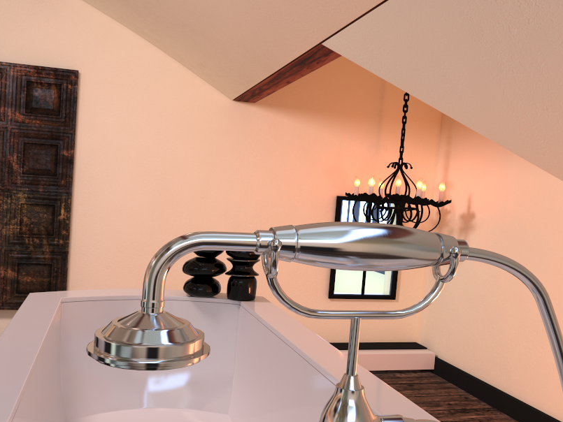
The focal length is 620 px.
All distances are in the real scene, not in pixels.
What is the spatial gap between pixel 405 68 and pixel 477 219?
6.32 feet

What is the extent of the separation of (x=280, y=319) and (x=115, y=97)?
202 centimetres

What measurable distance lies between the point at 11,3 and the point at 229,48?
4.36ft

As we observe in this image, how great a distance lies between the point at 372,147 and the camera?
383cm

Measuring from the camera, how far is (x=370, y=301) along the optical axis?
389 centimetres

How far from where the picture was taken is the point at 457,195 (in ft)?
12.1

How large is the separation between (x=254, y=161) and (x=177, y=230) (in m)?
0.59

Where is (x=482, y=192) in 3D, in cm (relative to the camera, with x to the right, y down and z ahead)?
(112, -10, 345)

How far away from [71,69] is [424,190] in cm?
209

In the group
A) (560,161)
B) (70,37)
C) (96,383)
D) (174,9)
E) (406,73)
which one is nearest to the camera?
(560,161)

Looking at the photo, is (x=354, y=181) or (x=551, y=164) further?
(x=354, y=181)

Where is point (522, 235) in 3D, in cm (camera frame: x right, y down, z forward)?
(121, 12, 310)

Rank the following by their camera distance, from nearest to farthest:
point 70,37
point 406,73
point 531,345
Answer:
point 406,73, point 531,345, point 70,37

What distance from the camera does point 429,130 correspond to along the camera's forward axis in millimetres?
3933

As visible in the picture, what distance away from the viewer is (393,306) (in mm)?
3933

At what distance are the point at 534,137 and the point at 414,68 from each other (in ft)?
1.37

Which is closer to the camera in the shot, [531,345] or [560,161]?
[560,161]

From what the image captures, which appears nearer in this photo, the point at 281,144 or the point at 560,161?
the point at 560,161

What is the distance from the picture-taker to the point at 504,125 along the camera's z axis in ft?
5.00

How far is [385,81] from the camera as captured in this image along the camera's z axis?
12.6ft

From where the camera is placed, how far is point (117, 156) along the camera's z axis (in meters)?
3.42

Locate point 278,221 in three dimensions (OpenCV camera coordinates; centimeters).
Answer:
(-2, 6, 368)

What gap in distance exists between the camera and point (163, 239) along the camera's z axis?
3.51m
